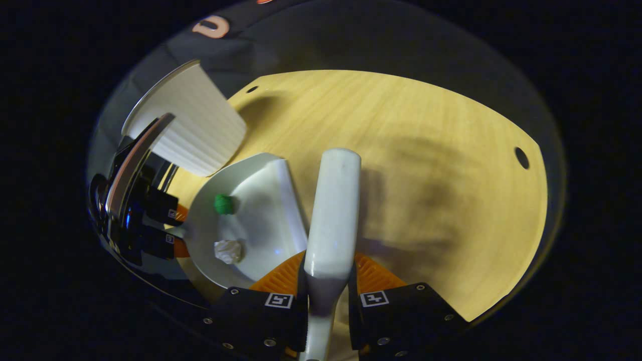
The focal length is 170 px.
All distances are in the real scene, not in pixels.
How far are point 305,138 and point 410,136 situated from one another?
15.7cm

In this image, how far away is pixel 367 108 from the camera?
0.227 metres

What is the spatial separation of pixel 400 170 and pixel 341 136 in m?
0.101

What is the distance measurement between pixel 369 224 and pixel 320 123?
192 mm

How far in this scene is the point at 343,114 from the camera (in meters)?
0.238

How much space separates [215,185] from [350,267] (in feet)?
0.788

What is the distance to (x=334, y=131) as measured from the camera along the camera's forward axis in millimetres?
229

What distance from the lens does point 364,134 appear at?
0.209m

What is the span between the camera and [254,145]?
0.948ft

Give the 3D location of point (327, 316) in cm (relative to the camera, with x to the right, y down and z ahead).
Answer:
(0.8, 10.8, 9.8)

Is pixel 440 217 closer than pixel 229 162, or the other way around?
pixel 440 217

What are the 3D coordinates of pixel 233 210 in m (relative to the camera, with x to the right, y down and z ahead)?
(-0.131, 0.025, 0.236)

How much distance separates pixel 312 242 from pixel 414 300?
0.240ft

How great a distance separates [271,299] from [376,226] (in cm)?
13.6

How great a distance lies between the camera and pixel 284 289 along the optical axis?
0.250 ft

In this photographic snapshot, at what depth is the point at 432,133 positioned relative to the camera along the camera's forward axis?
175 mm

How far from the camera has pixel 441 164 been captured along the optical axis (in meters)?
0.159

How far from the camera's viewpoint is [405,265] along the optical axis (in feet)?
0.460

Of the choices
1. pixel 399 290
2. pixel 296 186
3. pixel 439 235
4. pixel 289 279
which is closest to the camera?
pixel 399 290

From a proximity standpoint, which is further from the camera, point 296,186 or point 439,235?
point 296,186

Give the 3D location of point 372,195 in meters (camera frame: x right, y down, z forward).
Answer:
(0.062, -0.001, 0.180)

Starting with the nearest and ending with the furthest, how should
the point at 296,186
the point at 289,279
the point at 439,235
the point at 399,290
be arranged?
1. the point at 399,290
2. the point at 289,279
3. the point at 439,235
4. the point at 296,186

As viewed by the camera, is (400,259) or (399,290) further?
(400,259)
